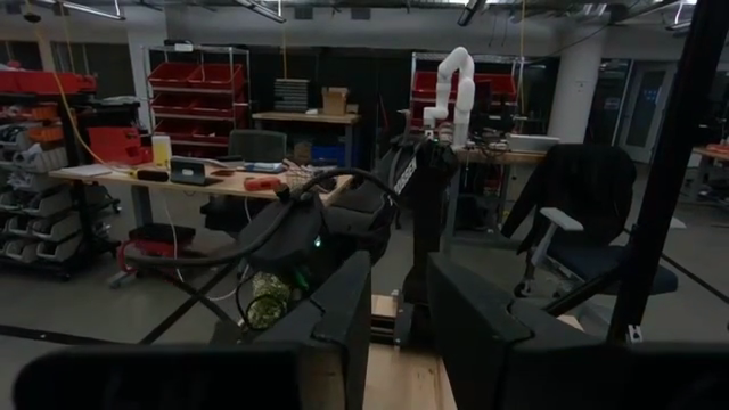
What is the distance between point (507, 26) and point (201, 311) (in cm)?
524.2

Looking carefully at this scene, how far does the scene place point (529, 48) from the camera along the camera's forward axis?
5100 millimetres

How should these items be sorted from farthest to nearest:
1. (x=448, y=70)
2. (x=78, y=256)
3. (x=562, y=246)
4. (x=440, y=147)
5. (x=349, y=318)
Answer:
(x=78, y=256)
(x=448, y=70)
(x=562, y=246)
(x=440, y=147)
(x=349, y=318)

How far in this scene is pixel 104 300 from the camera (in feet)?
8.226

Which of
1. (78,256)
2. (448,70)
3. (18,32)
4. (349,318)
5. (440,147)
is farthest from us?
(18,32)

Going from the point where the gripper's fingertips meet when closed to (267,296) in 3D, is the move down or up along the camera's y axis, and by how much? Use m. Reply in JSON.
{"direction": "down", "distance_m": 0.125}

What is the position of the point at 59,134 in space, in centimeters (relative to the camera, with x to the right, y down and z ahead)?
(-213.6, -51.4, 254.0)

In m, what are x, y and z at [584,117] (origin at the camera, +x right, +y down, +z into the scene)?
(2.967, -1.237, 4.978)

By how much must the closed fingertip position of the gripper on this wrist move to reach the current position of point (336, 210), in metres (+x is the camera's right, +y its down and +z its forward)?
(-0.043, -0.018, 0.296)

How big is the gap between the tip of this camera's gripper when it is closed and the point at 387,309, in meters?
0.800

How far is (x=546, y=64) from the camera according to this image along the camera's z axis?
4974 mm

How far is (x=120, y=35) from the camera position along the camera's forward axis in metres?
5.146

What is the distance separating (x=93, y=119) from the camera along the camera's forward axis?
2677 millimetres

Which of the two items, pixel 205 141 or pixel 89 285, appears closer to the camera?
pixel 89 285

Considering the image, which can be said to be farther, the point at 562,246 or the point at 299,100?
the point at 299,100

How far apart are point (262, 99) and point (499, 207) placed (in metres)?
3.810

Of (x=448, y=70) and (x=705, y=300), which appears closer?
(x=448, y=70)

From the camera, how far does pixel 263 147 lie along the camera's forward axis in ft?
9.866

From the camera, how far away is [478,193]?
3.548 metres

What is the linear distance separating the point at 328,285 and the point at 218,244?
3415 mm

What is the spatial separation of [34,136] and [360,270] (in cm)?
325.8

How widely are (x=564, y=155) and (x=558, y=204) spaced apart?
0.987 feet

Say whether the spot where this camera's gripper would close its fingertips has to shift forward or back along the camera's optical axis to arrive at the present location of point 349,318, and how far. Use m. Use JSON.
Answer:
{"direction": "back", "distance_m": 0.043}

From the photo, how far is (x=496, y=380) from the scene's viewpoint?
2.49 inches

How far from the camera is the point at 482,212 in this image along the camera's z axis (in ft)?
10.670

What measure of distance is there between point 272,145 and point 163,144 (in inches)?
31.09

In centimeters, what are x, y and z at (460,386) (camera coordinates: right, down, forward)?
(2.1, 3.9, 8.0)
